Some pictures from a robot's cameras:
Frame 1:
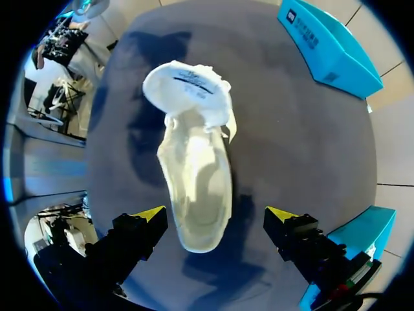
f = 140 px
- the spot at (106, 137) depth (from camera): 0.250 meters
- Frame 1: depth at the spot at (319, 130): 0.242 meters
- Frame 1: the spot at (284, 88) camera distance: 0.250 meters
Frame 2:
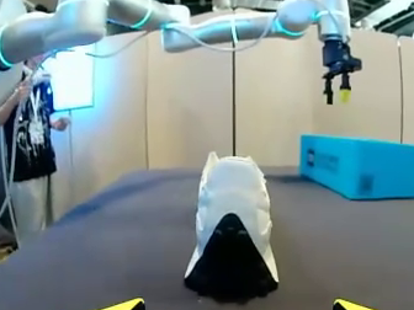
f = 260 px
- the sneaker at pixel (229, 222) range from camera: 0.202 meters
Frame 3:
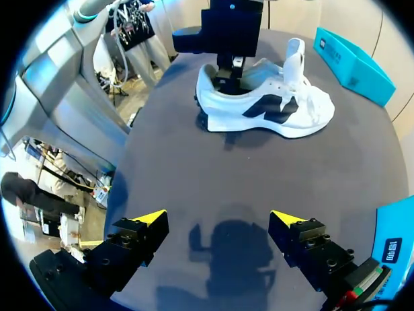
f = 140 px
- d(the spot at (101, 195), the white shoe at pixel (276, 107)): 1.072 meters
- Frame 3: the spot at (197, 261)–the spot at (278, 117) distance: 0.282 meters
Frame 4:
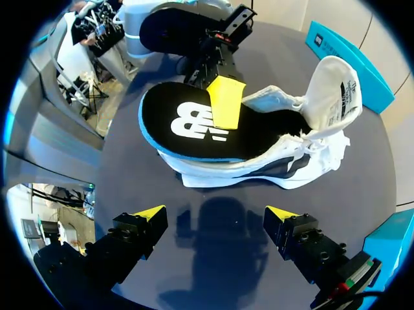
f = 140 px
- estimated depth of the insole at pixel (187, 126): 0.091 meters
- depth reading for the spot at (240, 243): 0.171 meters
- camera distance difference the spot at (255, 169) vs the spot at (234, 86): 0.022 meters
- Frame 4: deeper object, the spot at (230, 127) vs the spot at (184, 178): the spot at (184, 178)
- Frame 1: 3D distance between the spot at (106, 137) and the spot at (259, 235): 0.410 meters
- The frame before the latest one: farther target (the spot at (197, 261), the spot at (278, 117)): the spot at (278, 117)
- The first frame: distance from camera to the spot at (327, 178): 0.235 meters
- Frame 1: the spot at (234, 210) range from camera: 0.236 meters
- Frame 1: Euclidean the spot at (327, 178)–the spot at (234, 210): 0.227 meters
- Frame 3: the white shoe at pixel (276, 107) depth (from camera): 0.202 meters
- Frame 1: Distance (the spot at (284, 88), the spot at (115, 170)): 0.425 meters
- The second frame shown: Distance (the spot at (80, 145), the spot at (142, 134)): 0.526 meters
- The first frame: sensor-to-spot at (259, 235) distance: 0.231 meters
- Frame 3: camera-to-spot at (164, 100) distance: 0.364 meters
